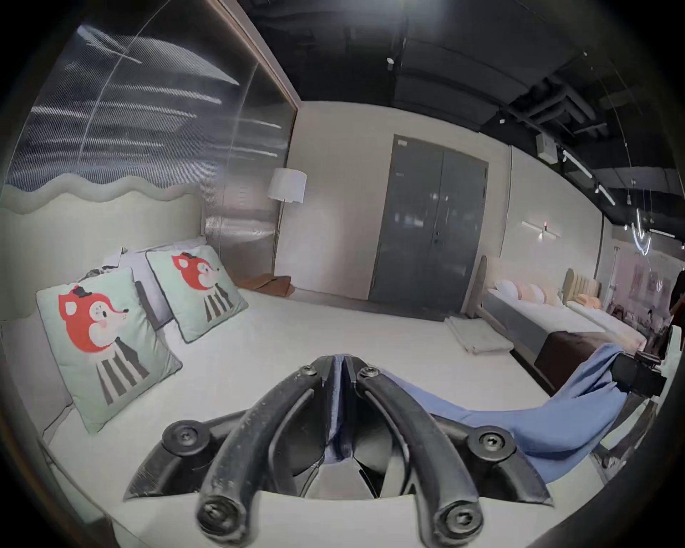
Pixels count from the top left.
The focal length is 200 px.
**Less than 0.9 meters between the lens and the spot at <238, 346>?**
Yes.

**Estimate how far the spot at <254, 171> lies from the spot at <347, 317> in the physical scene.**
roughly 1.73 meters

**Which has the larger distance to the camera, the spot at <254, 171> or the spot at <347, 317>?**
My answer is the spot at <254, 171>.

**What's the distance between the spot at <412, 257> and the spot at <238, 346>?**
Best guess: 2.39 meters.

**I'm trying to figure out if the spot at <412, 257> or the spot at <190, 368> is closer to the camera. Which?**
Should be the spot at <190, 368>.

**Give me the direct distance from the spot at <237, 169> to the spot at <190, 368>.**
I get 1.63 meters.

